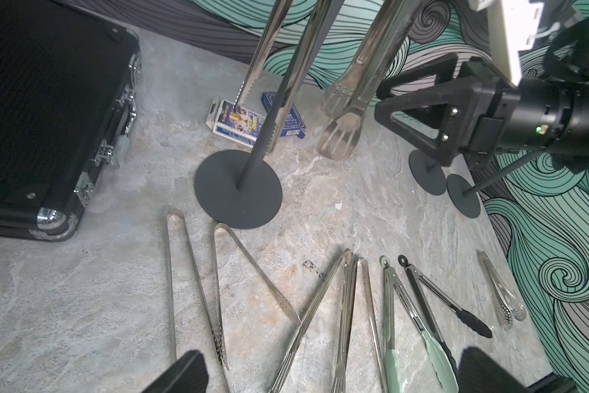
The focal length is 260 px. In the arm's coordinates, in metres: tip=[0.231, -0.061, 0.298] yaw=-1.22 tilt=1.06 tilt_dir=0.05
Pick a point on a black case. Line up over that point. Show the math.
Black case: pixel (29, 95)
Where the gripper would land: (221, 364)
Gap right in the picture ≈ -0.265 m
Gap up in the picture ≈ 0.253 m
Picture right, in the arm's axes = (cos(yaw), sin(yaw)) = (cos(-1.22), sin(-1.22)) = (0.344, -0.939)
Picture up, in the arm's axes = (-sin(yaw), cos(yaw)) = (0.939, 0.344)
Move = gap right · picture right + gap up · picture up = -0.265 · (0.344, -0.939) + 0.253 · (0.939, 0.344) = (0.146, 0.336) m
Goal = tip + move = (0.231, -0.061) + (0.146, 0.336) = (0.377, 0.275) m
Distance to move = √(0.146² + 0.336²) = 0.366 m
Lined up already (within 0.02 m)? 0.366 ≥ 0.02, so no
